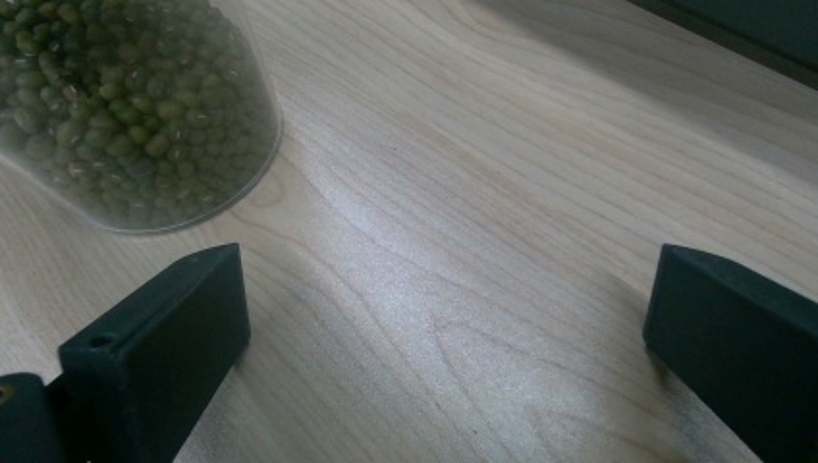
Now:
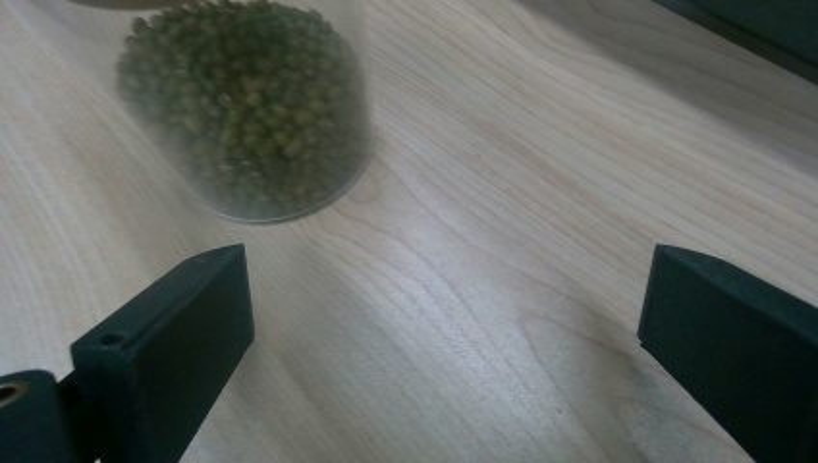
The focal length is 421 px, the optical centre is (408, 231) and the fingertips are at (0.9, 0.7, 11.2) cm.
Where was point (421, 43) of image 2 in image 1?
[338, 33]
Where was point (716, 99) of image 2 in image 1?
[651, 79]
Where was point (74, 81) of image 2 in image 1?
out of view
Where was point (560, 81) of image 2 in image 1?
[486, 66]
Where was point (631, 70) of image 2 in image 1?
[562, 52]
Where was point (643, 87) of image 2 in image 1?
[574, 69]
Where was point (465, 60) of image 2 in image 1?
[385, 48]
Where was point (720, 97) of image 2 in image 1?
[655, 77]
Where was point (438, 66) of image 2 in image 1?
[355, 56]
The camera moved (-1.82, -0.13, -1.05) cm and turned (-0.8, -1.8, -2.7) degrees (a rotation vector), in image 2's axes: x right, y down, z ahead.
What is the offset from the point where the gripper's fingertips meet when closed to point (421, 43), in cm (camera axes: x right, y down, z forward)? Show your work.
Same point in image 1: (338, 33)
Lens distortion: small
Without the rotation = (338, 33) rotated by (0.8, 1.8, 2.7) degrees = (361, 24)
Parallax in x = 361 − 421 = -60 px
Pixels from centre = 361 − 408 = -47 px
Depth = (focal length × move right − pixels from centre × move ahead) / parallax = (421 × (-1.82) − (-47) × (-1.05)) / (-60) = (-766.22 − 49.35) / (-60) = -815.57 / (-60) = 13.6 cm
Right of the camera = (x − centre x) × depth / focal length = (421 − 408) × 13.6 / 421 = 0.4 cm
Down from the camera = (y − centre y) × depth / focal length = (43 − 231) × 13.6 / 421 = -6.1 cm
Offset = (right, down, depth) − fingertips = (0.4, -6.1, 13.6) − (0.9, 0.7, 11.2) = (-0.5, -6.8, 2.4) cm
Between the fingers? no
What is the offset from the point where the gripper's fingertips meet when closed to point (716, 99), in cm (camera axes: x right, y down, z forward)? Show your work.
Same point in image 1: (651, 79)
Lens distortion: small
Without the rotation = (651, 79) rotated by (0.8, 1.8, 2.7) degrees = (678, 82)
Parallax in x = 678 − 716 = -38 px
Pixels from centre = 678 − 408 = 270 px
Depth = (focal length × move right − pixels from centre × move ahead) / parallax = (421 × (-1.82) − 270 × (-1.05)) / (-38) = (-766.22 − (-283.5)) / (-38) = -482.72 / (-38) = 12.7 cm
Right of the camera = (x − centre x) × depth / focal length = (716 − 408) × 12.7 / 421 = 9.3 cm
Down from the camera = (y − centre y) × depth / focal length = (99 − 231) × 12.7 / 421 = -4.0 cm
Offset = (right, down, depth) − fingertips = (9.3, -4.0, 12.7) − (0.9, 0.7, 11.2) = (8.4, -4.7, 1.5) cm
Between the fingers? no
